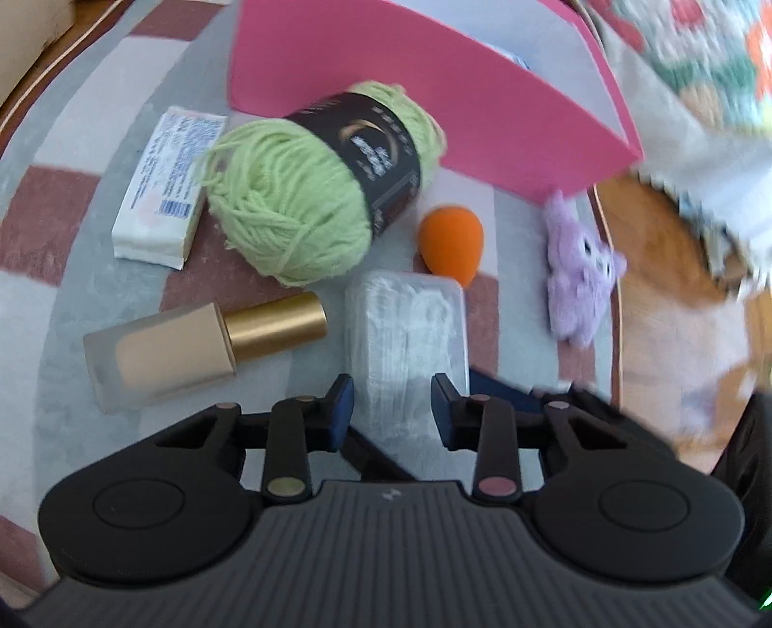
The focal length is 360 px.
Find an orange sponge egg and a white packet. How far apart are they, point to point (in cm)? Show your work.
Orange sponge egg: pixel (451, 238), depth: about 19.6 cm
White packet: pixel (163, 189), depth: about 14.3 cm
Gap in the image plane: about 14.4 cm
Depth gap = 19.6 - 14.3 = 5.3 cm
Distance = sqrt(gap in the image plane^2 + depth gap^2) = sqrt(14.4^2 + 5.3^2) = 15.3 cm
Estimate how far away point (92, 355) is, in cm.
10.4
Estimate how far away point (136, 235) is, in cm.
13.4
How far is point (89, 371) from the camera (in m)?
0.103
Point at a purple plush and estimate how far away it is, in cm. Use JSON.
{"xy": [579, 275], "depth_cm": 24.4}
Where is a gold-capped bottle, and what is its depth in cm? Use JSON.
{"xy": [202, 343], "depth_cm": 12.5}
